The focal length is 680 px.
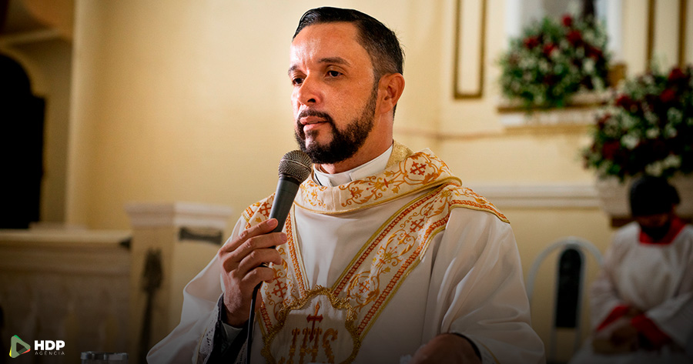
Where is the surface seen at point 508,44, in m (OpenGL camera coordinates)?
(1.25, 1.06, -5.24)

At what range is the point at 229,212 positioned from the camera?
3.78 m

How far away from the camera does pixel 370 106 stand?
6.07 feet

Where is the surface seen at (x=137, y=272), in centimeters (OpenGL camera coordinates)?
(-111, -48, -362)

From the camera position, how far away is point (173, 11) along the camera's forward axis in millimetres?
5711

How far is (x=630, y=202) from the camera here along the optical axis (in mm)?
3744

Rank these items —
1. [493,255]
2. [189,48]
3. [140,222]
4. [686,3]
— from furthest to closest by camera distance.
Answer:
[189,48], [686,3], [140,222], [493,255]

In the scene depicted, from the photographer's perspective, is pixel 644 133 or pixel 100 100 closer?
pixel 644 133

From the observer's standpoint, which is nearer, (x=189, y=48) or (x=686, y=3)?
(x=686, y=3)

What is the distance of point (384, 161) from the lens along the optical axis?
1.95 metres

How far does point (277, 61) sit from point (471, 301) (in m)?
3.78

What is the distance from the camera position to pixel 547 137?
5055 millimetres

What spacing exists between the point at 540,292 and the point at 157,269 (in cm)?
266

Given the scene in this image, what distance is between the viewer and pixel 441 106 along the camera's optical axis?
5418 millimetres

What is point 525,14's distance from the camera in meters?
5.43

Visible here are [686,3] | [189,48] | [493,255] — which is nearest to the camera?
[493,255]

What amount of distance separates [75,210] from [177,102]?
1358 mm

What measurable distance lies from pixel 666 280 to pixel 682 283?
0.38ft

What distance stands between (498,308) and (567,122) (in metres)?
3.74

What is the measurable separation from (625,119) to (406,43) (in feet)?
5.50

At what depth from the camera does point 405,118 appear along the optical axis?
197 inches

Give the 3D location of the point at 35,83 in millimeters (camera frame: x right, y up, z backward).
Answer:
(-2737, 868, -5996)
